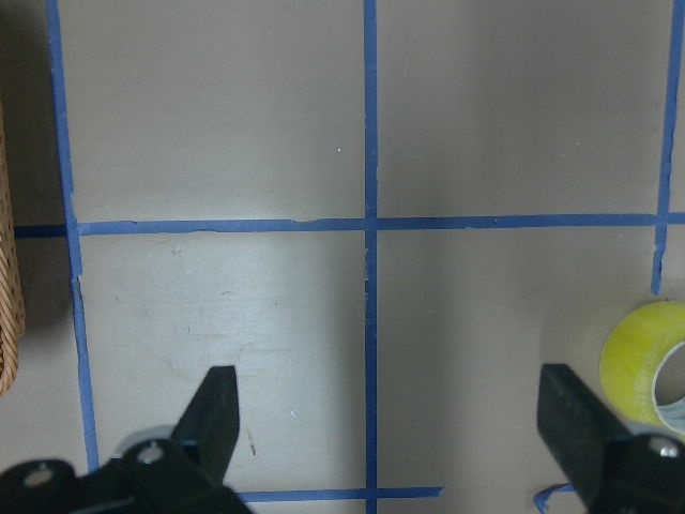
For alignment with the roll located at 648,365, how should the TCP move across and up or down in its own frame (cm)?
Right by 20.9 centimetres / down by 8.9 centimetres

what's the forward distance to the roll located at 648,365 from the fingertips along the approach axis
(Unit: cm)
21.1 centimetres

